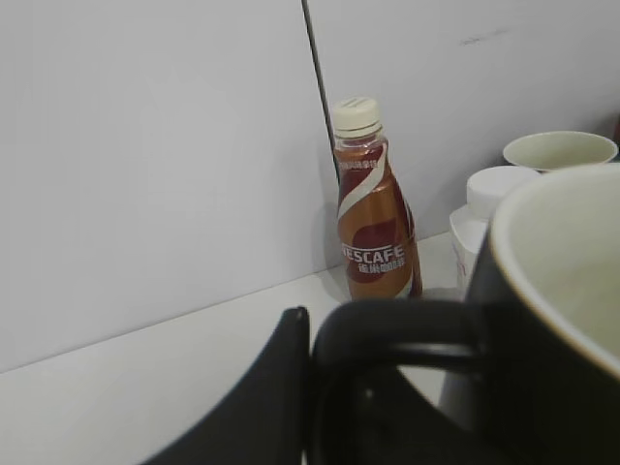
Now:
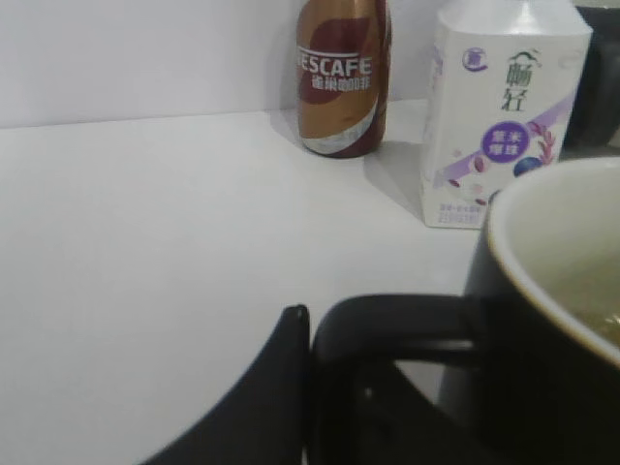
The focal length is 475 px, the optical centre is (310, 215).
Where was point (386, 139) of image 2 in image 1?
[424, 290]
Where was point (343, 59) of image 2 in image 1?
[381, 251]
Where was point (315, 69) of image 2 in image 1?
[359, 259]
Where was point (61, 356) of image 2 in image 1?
out of view
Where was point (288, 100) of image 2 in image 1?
[333, 263]
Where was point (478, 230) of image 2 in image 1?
hidden
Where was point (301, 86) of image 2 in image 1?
[349, 269]
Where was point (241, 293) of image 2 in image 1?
out of view
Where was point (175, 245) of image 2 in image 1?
hidden
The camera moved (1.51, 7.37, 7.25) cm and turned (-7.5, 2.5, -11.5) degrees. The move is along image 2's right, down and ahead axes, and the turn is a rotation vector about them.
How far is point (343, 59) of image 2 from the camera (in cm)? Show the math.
In image 1: (381, 251)
Lens distortion: small
Without the rotation = (381, 251) rotated by (7.5, -2.5, 11.5) degrees = (358, 200)
Shift in y = 200 - 59 = 141 px
Pixels from centre = 200 - 215 = -15 px
Depth = (focal length × move down - pixels from centre × move ahead) / shift = (475 × 7.37 - (-15) × 7.25) / 141 = (3500.75 - (-108.75)) / 141 = 3609.5 / 141 = 25.6 cm
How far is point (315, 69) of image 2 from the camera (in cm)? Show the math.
In image 1: (359, 259)
Lens distortion: small
Without the rotation = (359, 259) rotated by (7.5, -2.5, 11.5) degrees = (335, 204)
Shift in y = 204 - 69 = 135 px
Pixels from centre = 204 - 215 = -11 px
Depth = (focal length × move down - pixels from centre × move ahead) / shift = (475 × 7.37 - (-11) × 7.25) / 135 = (3500.75 - (-79.75)) / 135 = 3580.5 / 135 = 26.5 cm
